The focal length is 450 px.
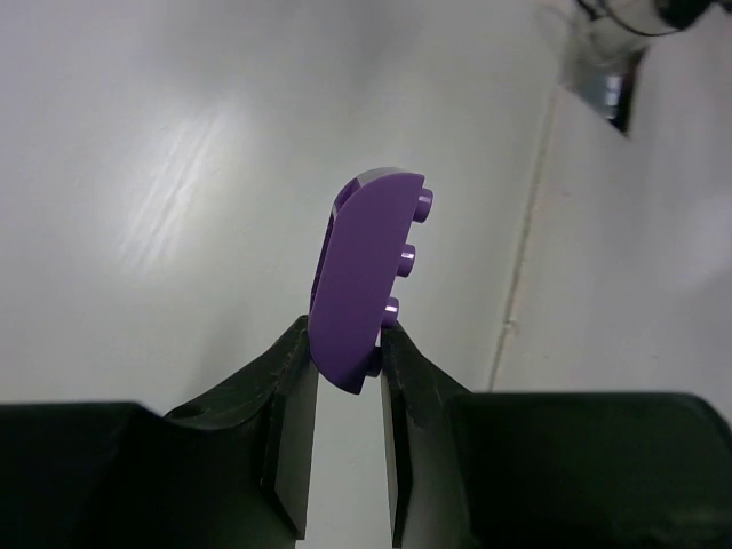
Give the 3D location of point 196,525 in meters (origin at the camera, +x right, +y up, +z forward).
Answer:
(-0.021, -0.030, 0.054)

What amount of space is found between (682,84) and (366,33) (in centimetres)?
50.7

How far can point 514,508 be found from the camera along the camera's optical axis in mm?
29

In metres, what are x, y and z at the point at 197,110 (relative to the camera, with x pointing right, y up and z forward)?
(-0.122, 0.116, 0.314)

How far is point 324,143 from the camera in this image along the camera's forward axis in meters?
0.357

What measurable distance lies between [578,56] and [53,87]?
0.526m

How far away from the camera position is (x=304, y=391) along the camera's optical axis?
114mm

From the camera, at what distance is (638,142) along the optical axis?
55.9 cm

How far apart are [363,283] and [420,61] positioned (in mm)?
356

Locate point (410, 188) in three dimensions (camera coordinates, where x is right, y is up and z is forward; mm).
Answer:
(10, 22, 115)

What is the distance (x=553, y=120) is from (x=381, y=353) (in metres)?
0.456

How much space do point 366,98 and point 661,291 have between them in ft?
1.423

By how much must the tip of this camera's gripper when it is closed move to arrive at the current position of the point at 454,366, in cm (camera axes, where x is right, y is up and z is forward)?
(8.1, -6.2, 24.6)

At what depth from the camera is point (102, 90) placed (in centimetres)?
28.7

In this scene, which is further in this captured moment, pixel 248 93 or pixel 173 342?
pixel 248 93

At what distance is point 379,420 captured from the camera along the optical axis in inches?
13.99

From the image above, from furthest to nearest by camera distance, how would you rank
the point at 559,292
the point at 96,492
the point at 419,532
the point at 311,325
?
the point at 559,292 > the point at 311,325 > the point at 419,532 > the point at 96,492

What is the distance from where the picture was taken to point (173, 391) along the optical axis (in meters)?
0.289

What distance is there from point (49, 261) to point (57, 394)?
0.078 m

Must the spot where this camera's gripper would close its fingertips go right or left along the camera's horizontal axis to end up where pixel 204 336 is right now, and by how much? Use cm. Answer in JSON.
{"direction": "left", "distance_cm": 10.5}

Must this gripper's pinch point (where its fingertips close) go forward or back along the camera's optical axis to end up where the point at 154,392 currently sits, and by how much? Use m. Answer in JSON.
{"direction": "forward", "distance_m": 0.134}

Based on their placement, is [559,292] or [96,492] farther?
[559,292]

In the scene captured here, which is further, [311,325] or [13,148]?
[13,148]

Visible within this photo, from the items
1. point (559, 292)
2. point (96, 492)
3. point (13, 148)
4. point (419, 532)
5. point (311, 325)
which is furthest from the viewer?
point (559, 292)

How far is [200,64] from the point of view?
1.042 ft

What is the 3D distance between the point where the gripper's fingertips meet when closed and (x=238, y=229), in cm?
19.8

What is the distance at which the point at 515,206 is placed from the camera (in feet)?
1.477
